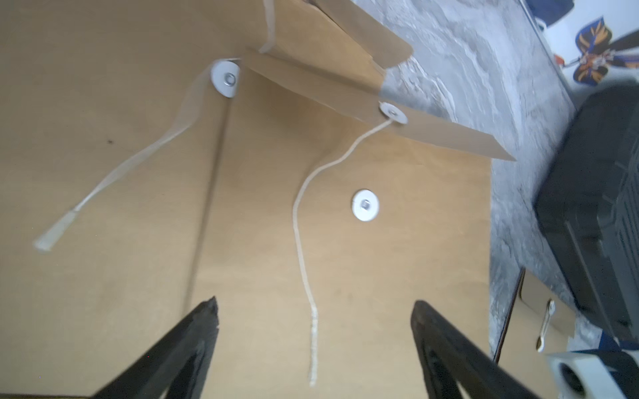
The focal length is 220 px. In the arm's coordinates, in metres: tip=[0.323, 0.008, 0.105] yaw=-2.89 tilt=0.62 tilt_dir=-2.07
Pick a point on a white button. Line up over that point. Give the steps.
White button: pixel (364, 205)
Where the gripper would land: (264, 252)
Gap right in the picture ~ 0.097 m
Gap up in the picture ~ 0.032 m
Picture right, in the arm's axes = (cos(yaw), sin(yaw)) = (cos(-2.89), sin(-2.89)) = (-0.969, -0.249)
Picture up, in the arm's axes = (-sin(yaw), cos(yaw)) = (0.249, -0.969)
Move = gap right * picture right + gap up * picture up = 0.097 * (-0.969, -0.249) + 0.032 * (0.249, -0.969) = (-0.086, -0.055) m
Goal = tip + move = (0.323, 0.008) + (-0.086, -0.055) = (0.237, -0.047) m
Length of the move = sqrt((-0.086)**2 + (-0.055)**2) = 0.102 m
Lined up before moving (within 0.02 m)? 0.102 >= 0.02, so no
